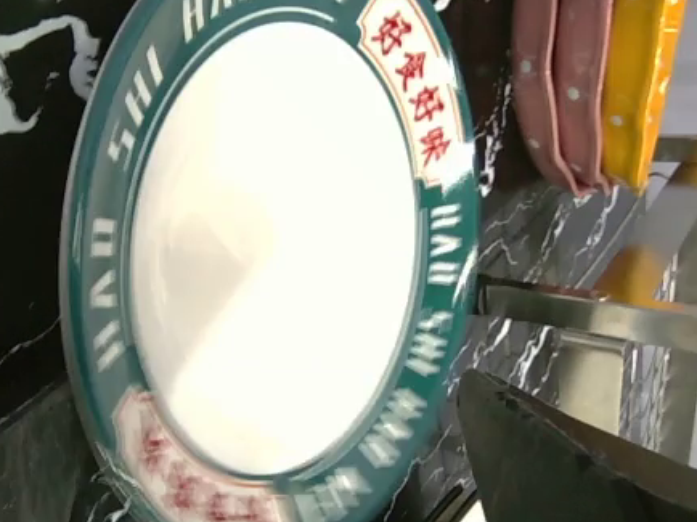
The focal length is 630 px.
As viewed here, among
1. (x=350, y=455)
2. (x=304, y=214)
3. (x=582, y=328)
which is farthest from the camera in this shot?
(x=582, y=328)

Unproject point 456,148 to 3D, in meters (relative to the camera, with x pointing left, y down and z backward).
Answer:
(-0.045, -0.047, -0.271)

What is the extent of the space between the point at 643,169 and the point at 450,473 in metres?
0.20

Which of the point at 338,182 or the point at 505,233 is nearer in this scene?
the point at 338,182

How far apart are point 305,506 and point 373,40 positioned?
164 millimetres

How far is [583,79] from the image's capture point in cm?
32.3

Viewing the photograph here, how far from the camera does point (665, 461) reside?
9.1 centimetres

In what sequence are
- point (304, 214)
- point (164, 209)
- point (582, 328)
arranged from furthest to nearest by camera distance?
point (582, 328) > point (304, 214) > point (164, 209)

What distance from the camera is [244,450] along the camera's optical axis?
0.20 m

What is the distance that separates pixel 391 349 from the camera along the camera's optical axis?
0.875 ft

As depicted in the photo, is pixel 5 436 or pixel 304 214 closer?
pixel 5 436

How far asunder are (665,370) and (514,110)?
14.93 inches

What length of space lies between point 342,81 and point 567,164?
19.5cm

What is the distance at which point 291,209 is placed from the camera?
209 millimetres

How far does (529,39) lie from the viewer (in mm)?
334

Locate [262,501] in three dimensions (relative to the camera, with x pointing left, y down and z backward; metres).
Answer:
(0.028, 0.079, -0.198)

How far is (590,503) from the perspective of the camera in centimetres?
8.8

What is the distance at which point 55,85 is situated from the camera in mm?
144

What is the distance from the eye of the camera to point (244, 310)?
7.70 inches

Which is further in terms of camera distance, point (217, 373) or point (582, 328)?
point (582, 328)

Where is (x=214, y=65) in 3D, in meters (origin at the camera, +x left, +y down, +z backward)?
(0.037, -0.053, -0.172)

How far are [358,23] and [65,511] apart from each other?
6.85 inches
